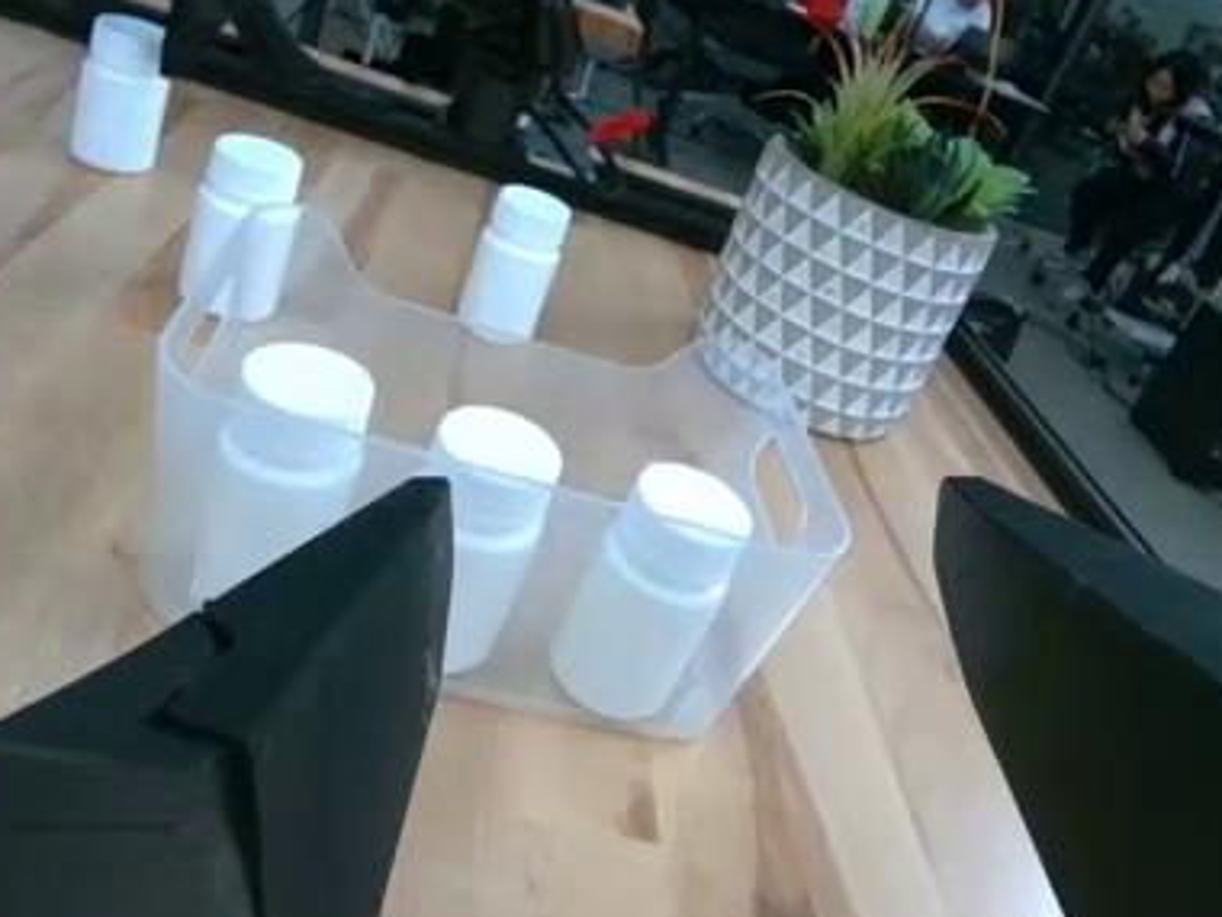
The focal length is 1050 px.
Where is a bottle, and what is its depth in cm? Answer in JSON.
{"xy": [651, 596], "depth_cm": 28.9}
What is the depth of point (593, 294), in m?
0.620
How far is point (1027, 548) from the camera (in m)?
0.092
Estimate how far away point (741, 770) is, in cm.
32.2
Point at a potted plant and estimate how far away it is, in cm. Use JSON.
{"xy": [879, 197], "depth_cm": 52.5}
